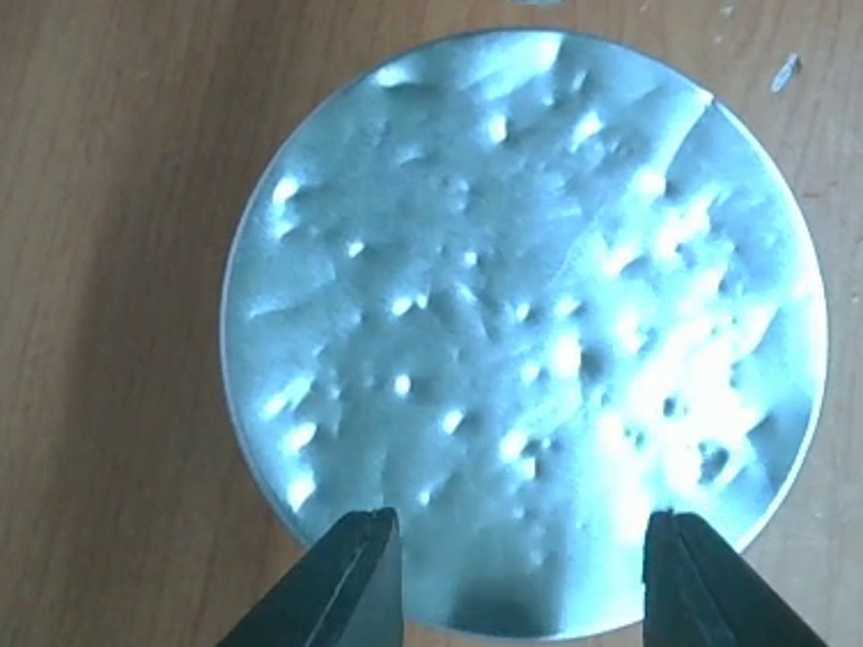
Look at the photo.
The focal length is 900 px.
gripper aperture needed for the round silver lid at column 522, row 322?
The round silver lid at column 522, row 322 measures 81 millimetres across.
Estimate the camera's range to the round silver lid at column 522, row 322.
The scene depth at the round silver lid at column 522, row 322 is 120 millimetres.
